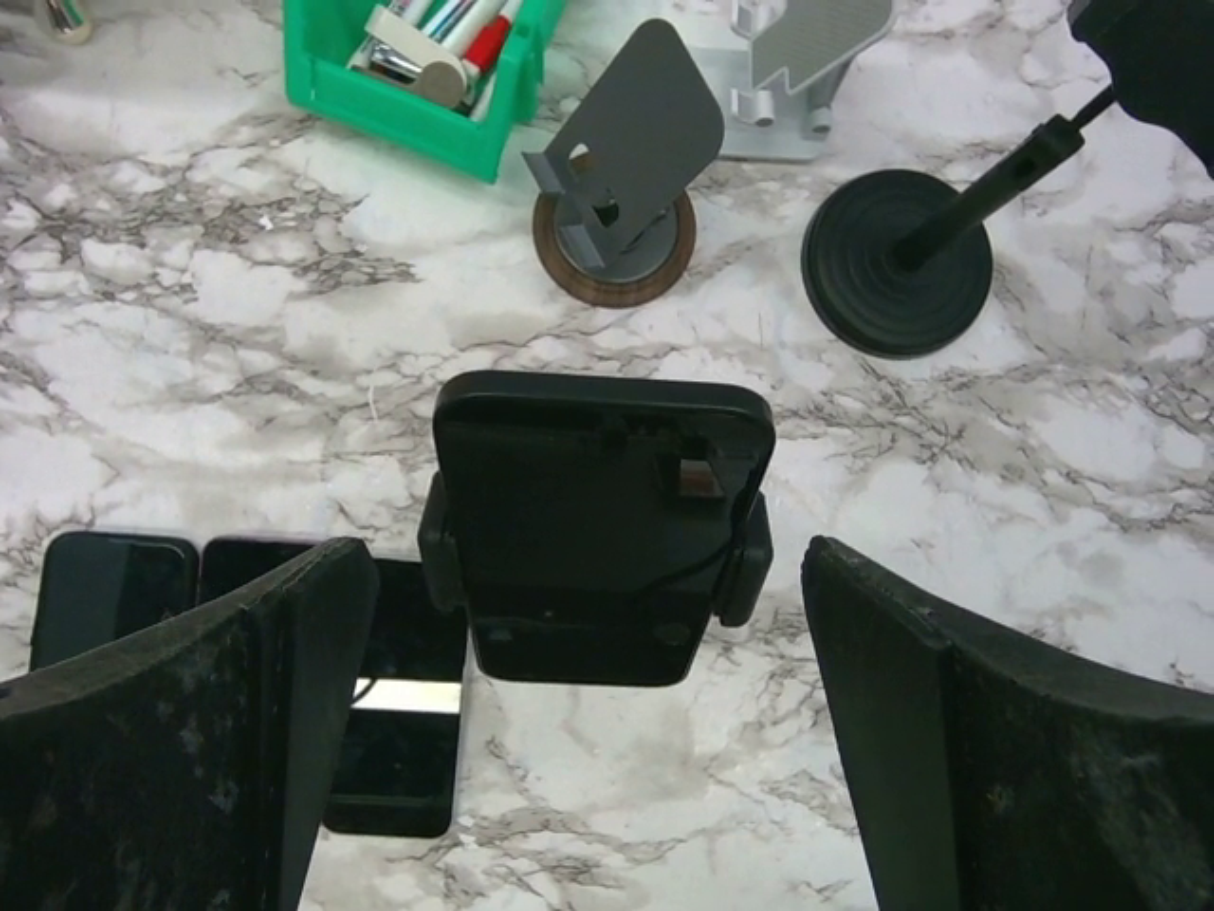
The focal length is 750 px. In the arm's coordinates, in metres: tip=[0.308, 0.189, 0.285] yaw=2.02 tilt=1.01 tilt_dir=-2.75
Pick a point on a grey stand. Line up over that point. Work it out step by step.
Grey stand: at (778, 118)
Where the gripper would land: (579, 559)
Error right in the picture ≈ 0.124 m
Error up in the picture ≈ 0.255 m
Picture right, in the arm's axes = (cos(yaw), sin(yaw)) = (cos(2.02), sin(2.02)) = (-0.434, 0.901)
Picture up, in the arm's axes = (-sin(yaw), cos(yaw)) = (-0.901, -0.434)
Move = error right · picture right + error up · picture up = 0.124 · (-0.434, 0.901) + 0.255 · (-0.901, -0.434) = (-0.284, 0.001) m
Goal = tip + move = (0.308, 0.189) + (-0.284, 0.001) = (0.024, 0.190) m
Length of the move = √((-0.284)² + 0.001²) = 0.284 m
Lined up already (within 0.02 m)? 0.284 ≥ 0.02, so no
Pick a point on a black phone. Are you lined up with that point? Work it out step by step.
Black phone: at (393, 782)
Where the gripper would land: (579, 559)
Error right in the picture ≈ -0.095 m
Error up in the picture ≈ -0.113 m
Picture right, in the arm's axes = (cos(yaw), sin(yaw)) = (cos(2.02), sin(2.02)) = (-0.434, 0.901)
Picture up, in the arm's axes = (-sin(yaw), cos(yaw)) = (-0.901, -0.434)
Move = error right · picture right + error up · picture up = -0.095 · (-0.434, 0.901) + (-0.113) · (-0.901, -0.434) = (0.143, -0.037) m
Goal = tip + move = (0.308, 0.189) + (0.143, -0.037) = (0.451, 0.152) m
Length of the move = √(0.143² + (-0.037)²) = 0.148 m
Lined up (within 0.02 m)? 0.148 ≥ 0.02, so no
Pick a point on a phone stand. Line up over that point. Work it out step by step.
Phone stand: at (613, 223)
Where the gripper would land: (579, 559)
Error right in the picture ≈ 0.021 m
Error up in the picture ≈ 0.163 m
Picture right, in the arm's axes = (cos(yaw), sin(yaw)) = (cos(2.02), sin(2.02)) = (-0.434, 0.901)
Picture up, in the arm's axes = (-sin(yaw), cos(yaw)) = (-0.901, -0.434)
Move = error right · picture right + error up · picture up = 0.021 · (-0.434, 0.901) + 0.163 · (-0.901, -0.434) = (-0.156, -0.052) m
Goal = tip + move = (0.308, 0.189) + (-0.156, -0.052) = (0.152, 0.137) m
Length of the move = √((-0.156)² + (-0.052)²) = 0.164 m
Lined up already (within 0.02 m)? 0.164 ≥ 0.02, so no
